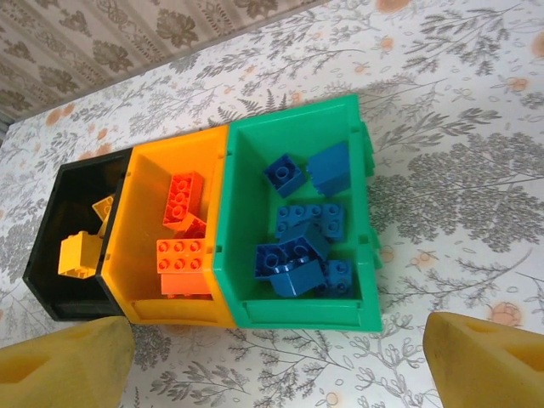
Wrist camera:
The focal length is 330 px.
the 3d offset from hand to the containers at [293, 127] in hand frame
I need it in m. 0.018 m to the right, 0.007 m up, 0.230 m forward
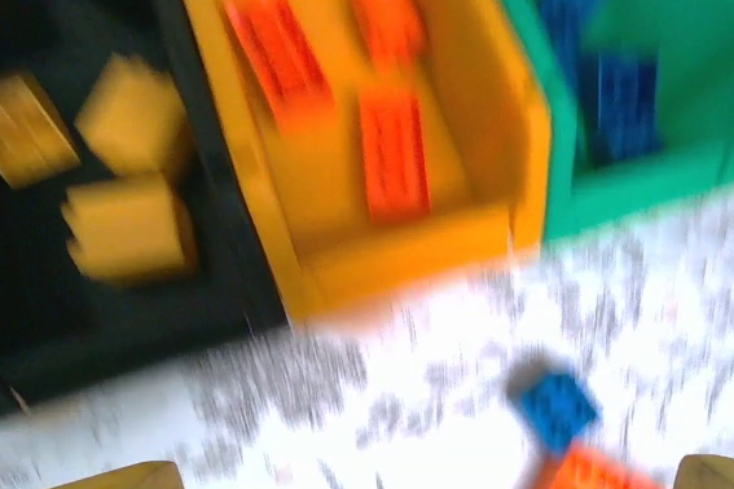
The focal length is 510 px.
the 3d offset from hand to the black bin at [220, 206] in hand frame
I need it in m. 0.071 m to the left, 0.024 m up, 0.101 m forward
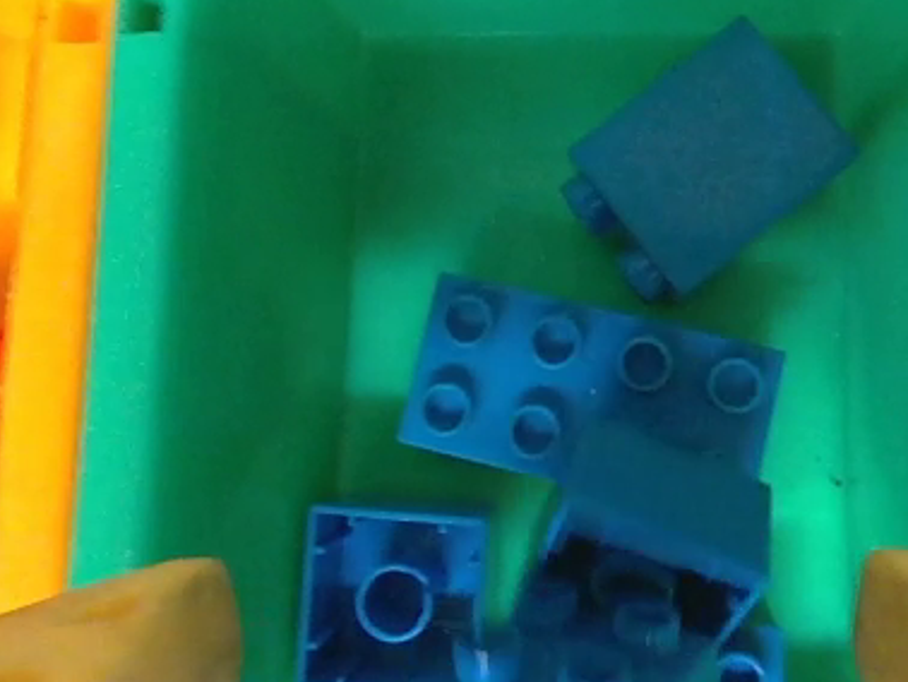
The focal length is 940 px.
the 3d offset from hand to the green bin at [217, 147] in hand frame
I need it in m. 0.045 m to the left, 0.028 m up, 0.055 m forward
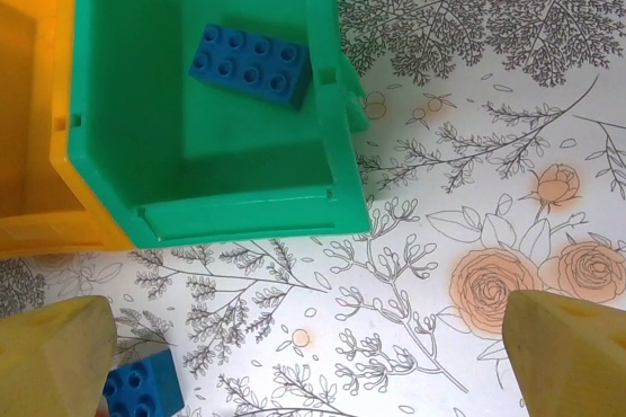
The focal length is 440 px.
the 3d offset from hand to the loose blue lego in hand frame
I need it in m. 0.083 m to the left, 0.135 m down, 0.081 m forward
